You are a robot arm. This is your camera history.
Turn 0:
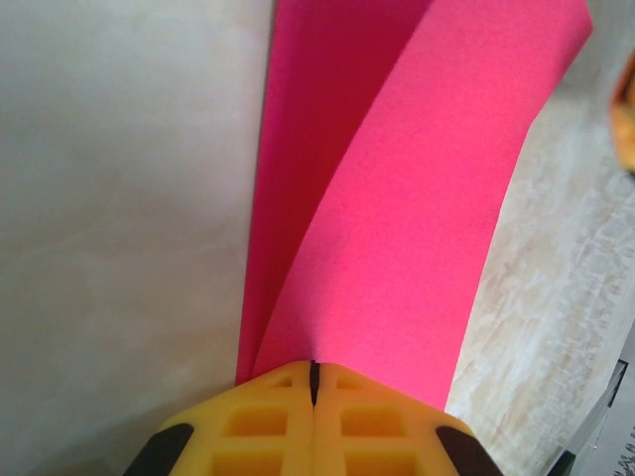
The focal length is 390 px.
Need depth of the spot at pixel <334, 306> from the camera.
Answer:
92 mm
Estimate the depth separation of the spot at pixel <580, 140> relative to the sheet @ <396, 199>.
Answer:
71 mm
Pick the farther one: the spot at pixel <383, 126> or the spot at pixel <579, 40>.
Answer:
The spot at pixel <579, 40>
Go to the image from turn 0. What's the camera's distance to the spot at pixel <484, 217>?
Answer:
128 mm
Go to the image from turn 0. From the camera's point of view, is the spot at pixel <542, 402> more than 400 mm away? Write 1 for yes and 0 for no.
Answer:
0
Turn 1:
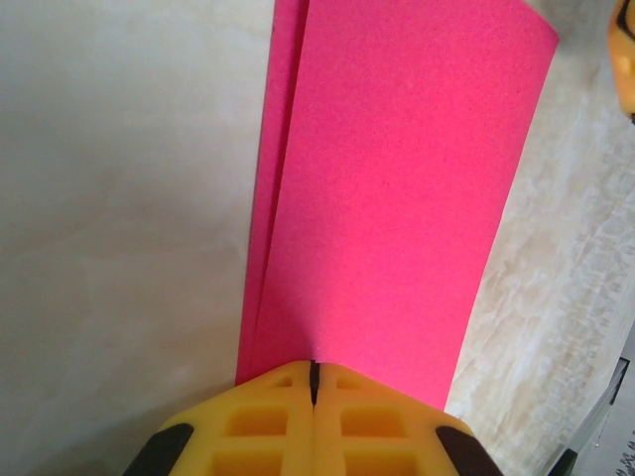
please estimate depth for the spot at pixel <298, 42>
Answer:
66 mm
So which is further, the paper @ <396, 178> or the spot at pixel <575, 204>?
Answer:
The spot at pixel <575, 204>
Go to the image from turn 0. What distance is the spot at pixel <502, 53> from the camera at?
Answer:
103 mm
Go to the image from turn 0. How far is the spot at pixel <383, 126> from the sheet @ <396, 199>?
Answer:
19 mm
